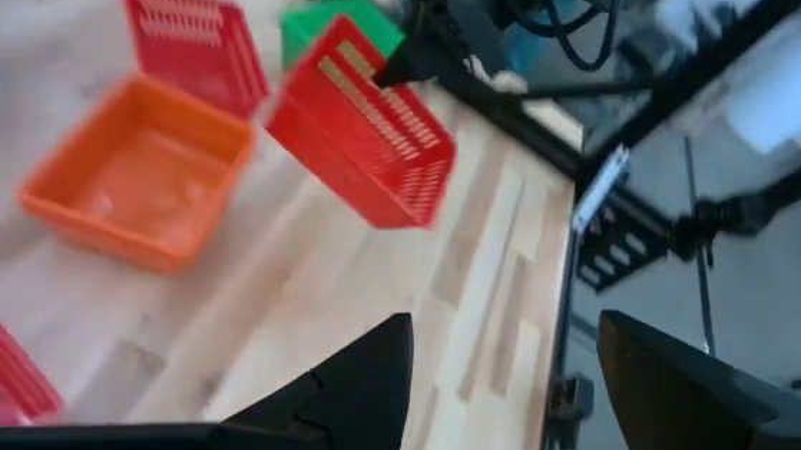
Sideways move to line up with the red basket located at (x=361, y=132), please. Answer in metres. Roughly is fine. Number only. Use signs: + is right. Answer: -0.10
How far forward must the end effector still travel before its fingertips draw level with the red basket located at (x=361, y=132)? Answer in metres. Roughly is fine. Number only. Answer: 0.34
